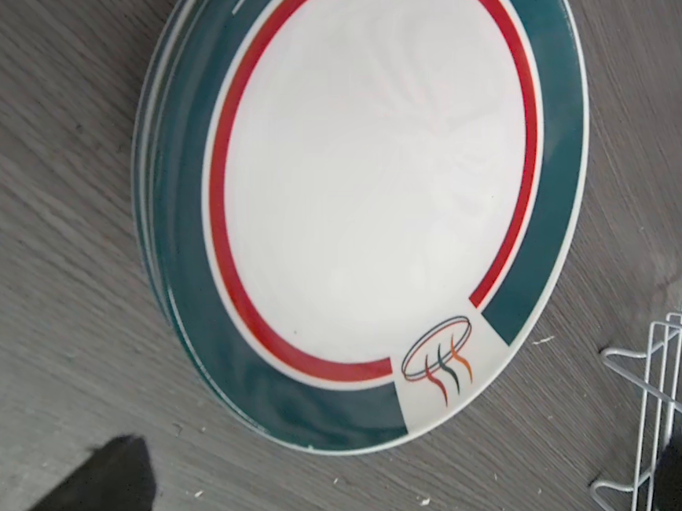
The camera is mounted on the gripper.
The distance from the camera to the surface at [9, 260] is 6.6 in.
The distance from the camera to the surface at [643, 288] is 16.0 in.
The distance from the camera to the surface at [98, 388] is 7.7 in.
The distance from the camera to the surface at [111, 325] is 7.5 in.
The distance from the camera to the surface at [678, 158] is 15.3 in.
